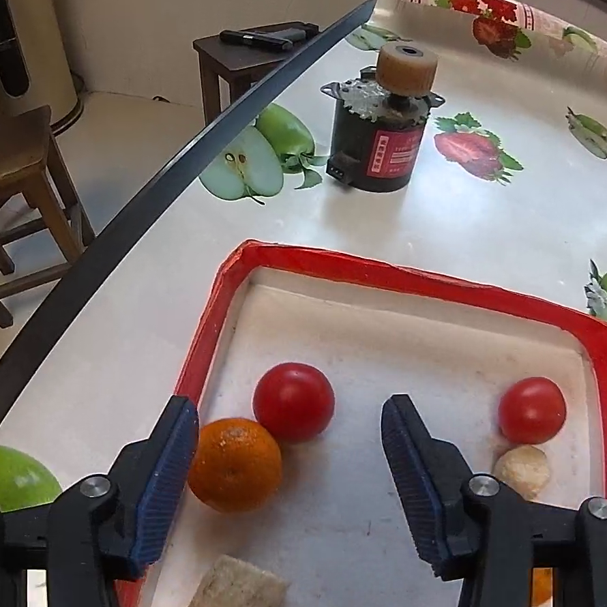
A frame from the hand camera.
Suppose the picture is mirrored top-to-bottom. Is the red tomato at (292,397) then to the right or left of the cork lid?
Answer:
left
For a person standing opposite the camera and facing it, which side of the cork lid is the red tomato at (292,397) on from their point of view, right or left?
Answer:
right
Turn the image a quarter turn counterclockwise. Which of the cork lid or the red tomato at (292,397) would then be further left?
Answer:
the cork lid
